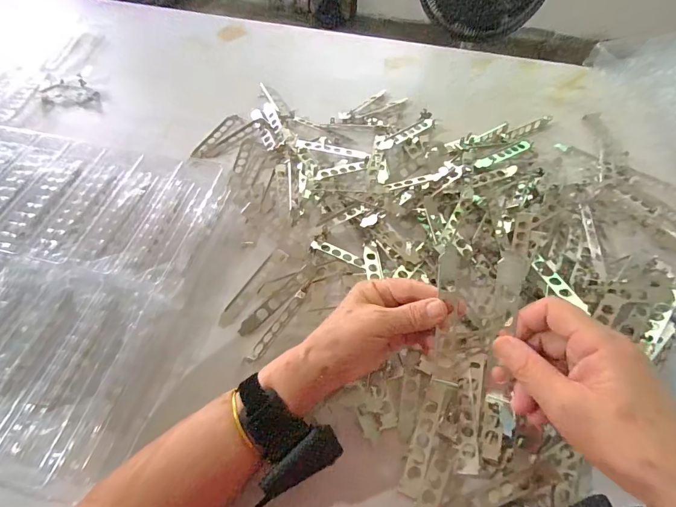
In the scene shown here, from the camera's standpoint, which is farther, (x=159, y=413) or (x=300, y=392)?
(x=159, y=413)

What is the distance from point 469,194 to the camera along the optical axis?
0.493 m

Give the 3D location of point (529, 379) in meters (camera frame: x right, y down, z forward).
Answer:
(0.133, 0.088, 0.243)

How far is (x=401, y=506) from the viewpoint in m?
0.332

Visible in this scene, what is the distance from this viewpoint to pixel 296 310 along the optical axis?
1.417ft

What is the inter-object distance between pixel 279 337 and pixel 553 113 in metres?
0.607

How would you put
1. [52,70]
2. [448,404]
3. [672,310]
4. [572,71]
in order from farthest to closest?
1. [52,70]
2. [572,71]
3. [672,310]
4. [448,404]

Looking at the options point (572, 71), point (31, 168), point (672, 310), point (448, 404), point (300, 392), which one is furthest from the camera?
point (572, 71)

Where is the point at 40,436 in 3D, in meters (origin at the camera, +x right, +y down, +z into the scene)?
(-0.263, 0.162, 0.310)

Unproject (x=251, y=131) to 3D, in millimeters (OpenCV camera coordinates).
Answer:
(-149, -212, 607)

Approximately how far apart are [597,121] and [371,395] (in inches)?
23.03

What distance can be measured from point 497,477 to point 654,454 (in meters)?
0.175

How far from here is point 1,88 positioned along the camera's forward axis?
714 mm

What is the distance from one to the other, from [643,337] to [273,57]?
76.0 cm

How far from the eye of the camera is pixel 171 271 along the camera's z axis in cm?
40.3

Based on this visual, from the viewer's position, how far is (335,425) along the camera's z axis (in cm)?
36.0

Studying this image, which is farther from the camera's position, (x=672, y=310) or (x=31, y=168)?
(x=31, y=168)

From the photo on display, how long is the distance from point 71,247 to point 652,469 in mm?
560

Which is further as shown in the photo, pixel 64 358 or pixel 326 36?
pixel 326 36

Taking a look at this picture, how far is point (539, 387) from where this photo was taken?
0.775ft

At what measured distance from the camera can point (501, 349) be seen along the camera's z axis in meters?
0.271

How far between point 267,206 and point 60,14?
45.62 inches

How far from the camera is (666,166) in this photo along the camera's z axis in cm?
52.5
